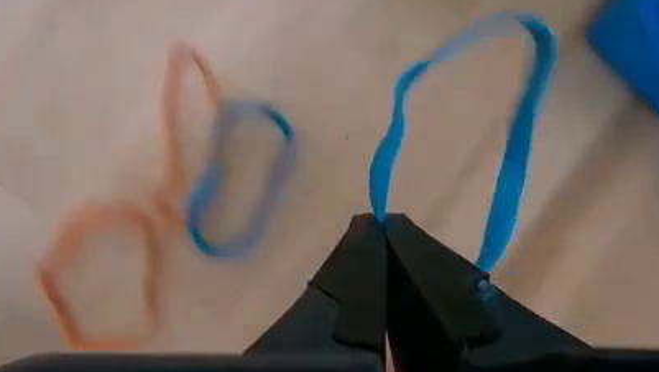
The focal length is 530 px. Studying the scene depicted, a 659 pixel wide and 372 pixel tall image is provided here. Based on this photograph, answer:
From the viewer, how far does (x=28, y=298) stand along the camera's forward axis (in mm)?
232

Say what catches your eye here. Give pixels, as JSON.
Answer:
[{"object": "orange band", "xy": [110, 279]}, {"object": "blue rubber band", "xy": [462, 129]}]

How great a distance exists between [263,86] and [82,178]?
0.088 m

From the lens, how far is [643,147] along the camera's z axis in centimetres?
28.1

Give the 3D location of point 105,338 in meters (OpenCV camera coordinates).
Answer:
(-0.100, 0.067, 0.240)

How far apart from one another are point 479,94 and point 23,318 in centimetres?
23.2

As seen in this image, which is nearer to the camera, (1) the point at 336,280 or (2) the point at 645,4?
(1) the point at 336,280

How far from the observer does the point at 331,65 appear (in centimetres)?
24.4

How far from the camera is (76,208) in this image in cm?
23.1

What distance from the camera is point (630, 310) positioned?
0.292 meters

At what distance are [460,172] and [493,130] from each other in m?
0.026

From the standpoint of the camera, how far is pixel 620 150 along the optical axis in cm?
27.9

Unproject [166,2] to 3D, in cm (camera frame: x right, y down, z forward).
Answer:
(-7.1, -8.0, 22.7)

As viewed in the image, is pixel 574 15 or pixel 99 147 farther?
pixel 574 15

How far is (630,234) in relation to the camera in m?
0.286

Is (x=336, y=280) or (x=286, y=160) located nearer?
(x=336, y=280)

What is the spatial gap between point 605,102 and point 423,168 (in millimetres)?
105

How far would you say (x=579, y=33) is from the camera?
266mm
